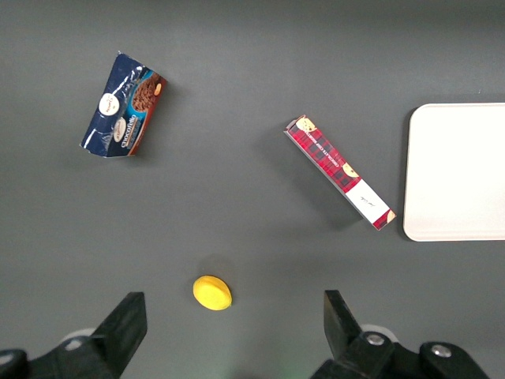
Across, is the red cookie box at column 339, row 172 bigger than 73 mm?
No.

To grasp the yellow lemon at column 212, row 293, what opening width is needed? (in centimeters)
8.2 cm.

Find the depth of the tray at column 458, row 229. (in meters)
0.611 m.

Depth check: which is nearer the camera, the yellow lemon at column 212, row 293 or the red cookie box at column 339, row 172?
The red cookie box.

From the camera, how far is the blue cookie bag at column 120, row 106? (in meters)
0.467 m.

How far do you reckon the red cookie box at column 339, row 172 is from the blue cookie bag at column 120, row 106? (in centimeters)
36.9 cm.

